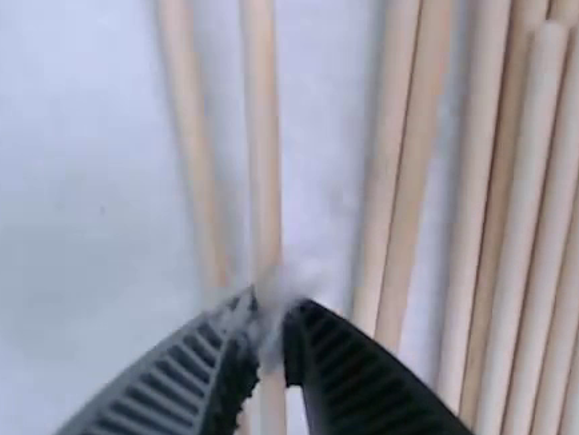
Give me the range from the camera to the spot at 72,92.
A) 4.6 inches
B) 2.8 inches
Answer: A
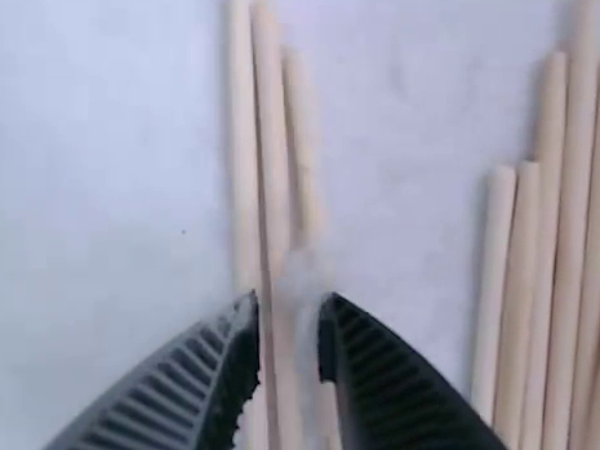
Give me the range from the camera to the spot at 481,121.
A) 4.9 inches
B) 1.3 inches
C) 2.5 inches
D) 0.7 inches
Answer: A
